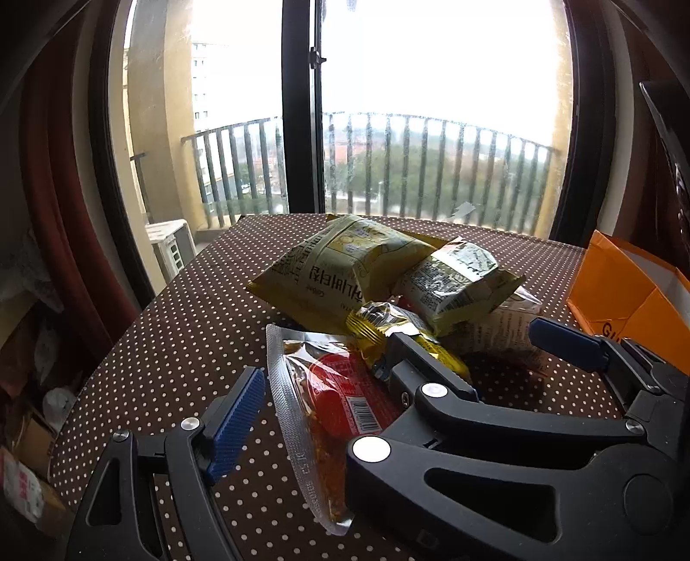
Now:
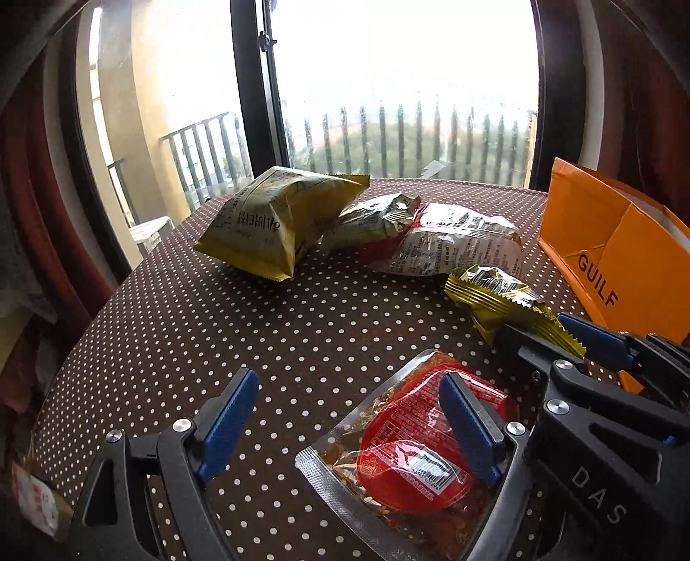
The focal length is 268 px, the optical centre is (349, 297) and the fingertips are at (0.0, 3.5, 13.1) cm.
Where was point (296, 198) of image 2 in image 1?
[377, 262]
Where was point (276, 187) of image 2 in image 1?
[357, 246]
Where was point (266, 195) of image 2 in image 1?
[347, 255]
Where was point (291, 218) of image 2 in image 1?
[368, 283]
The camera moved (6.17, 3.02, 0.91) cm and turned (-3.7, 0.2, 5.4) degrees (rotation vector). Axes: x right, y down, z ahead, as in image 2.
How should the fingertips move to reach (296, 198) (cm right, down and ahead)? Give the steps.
In image 1: (377, 262)
Lens distortion: small
With the camera's turn undone = (377, 262) rotated by (3.7, -0.2, -5.4) degrees = (372, 242)
Shift in x = 372 - 296 = 76 px
Pixels from centre = 372 - 349 = 23 px
Depth = (focal length · move right - pixels from centre · move ahead) / shift = (268 · 6.17 - 23 · 0.91) / 76 = (1653.56 - 20.93) / 76 = 1632.63 / 76 = 21.5 cm
Right of the camera ≈ -4.5 cm
Down from the camera ≈ -8.4 cm
Offset = (right, down, depth) - fingertips = (-4.5, -8.4, 21.5) - (0.0, 3.5, 13.1) = (-4.5, -11.9, 8.4) cm
If I closed now, would that point be between the fingertips? no
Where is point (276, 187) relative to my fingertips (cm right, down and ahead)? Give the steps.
In image 1: (357, 246)
Lens distortion: too large to triangulate
Estimated depth ≈ 21.8 cm
Right of the camera ≈ -6.5 cm
Down from the camera ≈ -9.8 cm
Offset = (right, down, depth) - fingertips = (-6.5, -9.8, 21.8) - (0.0, 3.5, 13.1) = (-6.5, -13.3, 8.7) cm
If I closed now, would that point be between the fingertips? no
